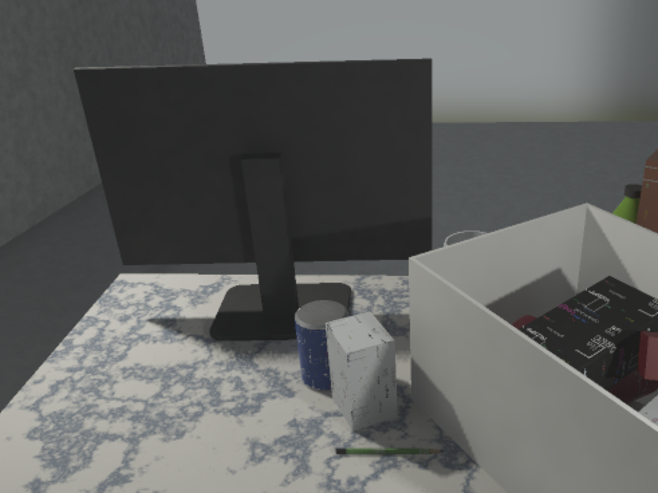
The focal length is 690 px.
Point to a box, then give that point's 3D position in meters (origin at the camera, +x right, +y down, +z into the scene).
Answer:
(601,330), at (0.310, 0.095, 0.763)

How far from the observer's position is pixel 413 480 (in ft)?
2.645

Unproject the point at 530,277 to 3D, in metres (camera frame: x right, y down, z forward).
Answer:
(0.282, 0.044, 0.955)

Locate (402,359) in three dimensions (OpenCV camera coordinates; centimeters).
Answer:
(11.0, 17.0, 102.9)

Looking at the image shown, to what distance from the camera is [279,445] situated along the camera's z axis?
88.4 centimetres

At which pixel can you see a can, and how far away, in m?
(316, 340), 0.937 m

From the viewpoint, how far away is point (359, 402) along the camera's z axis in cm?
87.8

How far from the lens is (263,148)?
1.051 metres

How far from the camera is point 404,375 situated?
3.258 feet

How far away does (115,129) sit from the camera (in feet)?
3.483

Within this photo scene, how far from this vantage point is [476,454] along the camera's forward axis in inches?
32.16

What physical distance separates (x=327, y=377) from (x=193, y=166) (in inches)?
14.84

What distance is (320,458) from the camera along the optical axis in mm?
854
